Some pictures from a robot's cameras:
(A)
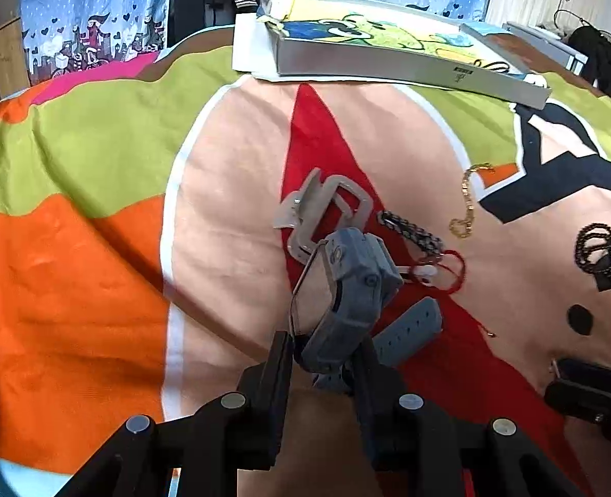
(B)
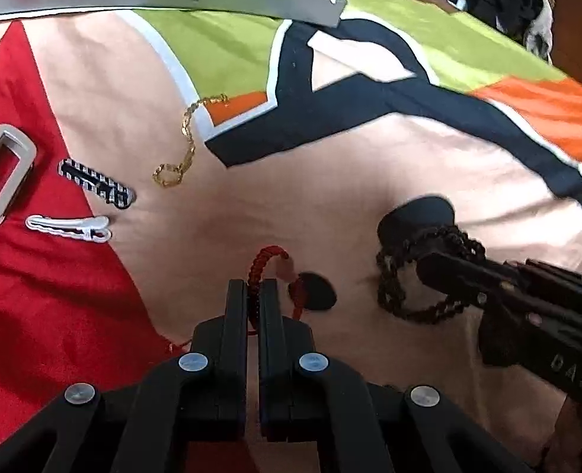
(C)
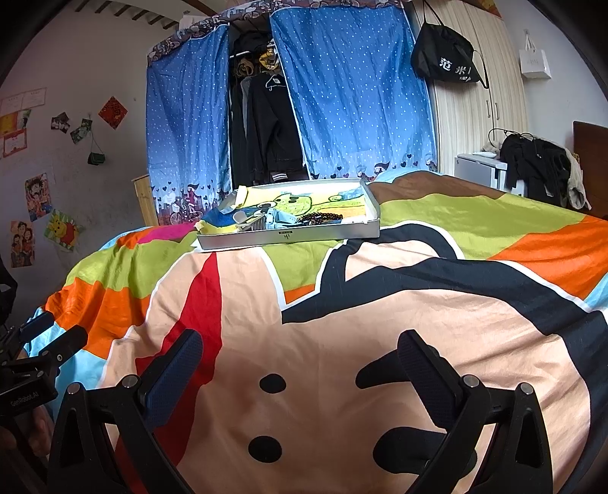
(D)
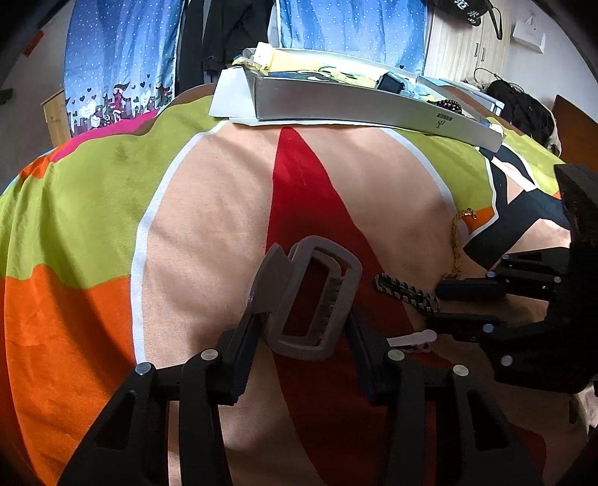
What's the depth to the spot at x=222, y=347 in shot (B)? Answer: The camera sees the spot at x=222, y=347 in shot (B) at a depth of 88 mm.
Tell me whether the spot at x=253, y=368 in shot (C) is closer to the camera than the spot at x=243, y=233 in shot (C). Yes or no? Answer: yes
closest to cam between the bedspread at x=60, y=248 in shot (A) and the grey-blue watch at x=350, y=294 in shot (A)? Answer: When the bedspread at x=60, y=248 in shot (A) and the grey-blue watch at x=350, y=294 in shot (A) are compared by distance to the camera, the closer is the grey-blue watch.
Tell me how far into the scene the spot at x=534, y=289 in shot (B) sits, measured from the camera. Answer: The spot at x=534, y=289 in shot (B) is at a depth of 169 mm.
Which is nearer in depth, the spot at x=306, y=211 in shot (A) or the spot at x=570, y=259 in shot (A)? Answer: From the camera's viewpoint, the closer of the spot at x=306, y=211 in shot (A) and the spot at x=570, y=259 in shot (A) is the spot at x=306, y=211 in shot (A).
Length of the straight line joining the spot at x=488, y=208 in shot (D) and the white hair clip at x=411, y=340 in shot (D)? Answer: Between the spot at x=488, y=208 in shot (D) and the white hair clip at x=411, y=340 in shot (D), the distance is 172 mm.
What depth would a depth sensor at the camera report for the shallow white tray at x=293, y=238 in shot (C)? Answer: The shallow white tray at x=293, y=238 in shot (C) has a depth from the camera of 409 mm.
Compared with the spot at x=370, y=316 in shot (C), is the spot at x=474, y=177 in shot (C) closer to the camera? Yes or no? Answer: no
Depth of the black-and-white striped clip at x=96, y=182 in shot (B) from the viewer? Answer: Relative to the camera, the black-and-white striped clip at x=96, y=182 in shot (B) sits at a depth of 214 mm.
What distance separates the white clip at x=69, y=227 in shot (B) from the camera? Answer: The white clip at x=69, y=227 in shot (B) sits 194 mm from the camera.
